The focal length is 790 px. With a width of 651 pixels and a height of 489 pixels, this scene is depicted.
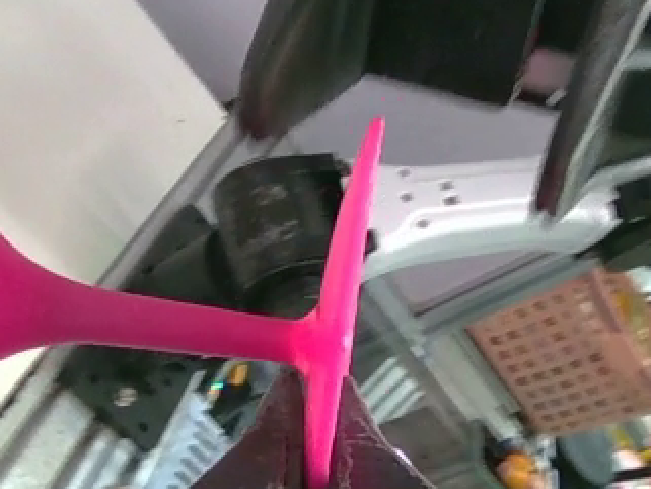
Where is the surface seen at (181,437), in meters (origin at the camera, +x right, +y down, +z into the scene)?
(-0.088, 0.118, 0.475)

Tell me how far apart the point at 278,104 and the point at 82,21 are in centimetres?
50.7

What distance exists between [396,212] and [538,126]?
0.346 metres

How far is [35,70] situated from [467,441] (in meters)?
0.532

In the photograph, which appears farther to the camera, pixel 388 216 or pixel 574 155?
pixel 388 216

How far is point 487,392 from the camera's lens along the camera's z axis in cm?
90.5

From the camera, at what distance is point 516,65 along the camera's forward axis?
0.197 m

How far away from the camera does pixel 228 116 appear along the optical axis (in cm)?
72.1

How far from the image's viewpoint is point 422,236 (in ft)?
1.491

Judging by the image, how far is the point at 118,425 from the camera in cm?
43.1

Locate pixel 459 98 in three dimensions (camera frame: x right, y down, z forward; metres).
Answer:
(0.034, -0.037, 0.204)

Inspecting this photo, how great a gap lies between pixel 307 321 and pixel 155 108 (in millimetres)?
527

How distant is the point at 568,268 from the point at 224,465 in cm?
73.8

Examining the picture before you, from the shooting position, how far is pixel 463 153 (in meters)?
0.775

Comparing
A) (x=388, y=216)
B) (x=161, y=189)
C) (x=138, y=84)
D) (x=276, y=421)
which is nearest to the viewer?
(x=276, y=421)

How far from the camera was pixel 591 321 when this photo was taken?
86.0cm

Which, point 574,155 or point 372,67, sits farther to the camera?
point 372,67

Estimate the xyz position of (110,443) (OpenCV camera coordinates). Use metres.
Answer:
(-0.119, 0.110, 0.429)

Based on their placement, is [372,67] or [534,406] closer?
[372,67]

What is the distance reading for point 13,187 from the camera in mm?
462

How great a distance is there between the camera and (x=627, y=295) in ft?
3.137

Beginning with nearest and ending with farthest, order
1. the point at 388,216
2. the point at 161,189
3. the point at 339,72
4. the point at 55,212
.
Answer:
the point at 339,72, the point at 388,216, the point at 55,212, the point at 161,189

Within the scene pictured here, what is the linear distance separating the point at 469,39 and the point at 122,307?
0.115 meters
